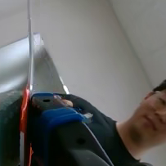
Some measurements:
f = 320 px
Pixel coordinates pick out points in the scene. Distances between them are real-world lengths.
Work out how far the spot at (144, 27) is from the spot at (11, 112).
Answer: approximately 8.0 feet
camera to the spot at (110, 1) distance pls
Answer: approximately 9.1 feet
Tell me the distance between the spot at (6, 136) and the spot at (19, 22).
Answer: approximately 8.3 feet
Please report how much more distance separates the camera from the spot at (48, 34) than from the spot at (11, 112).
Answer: approximately 8.2 feet
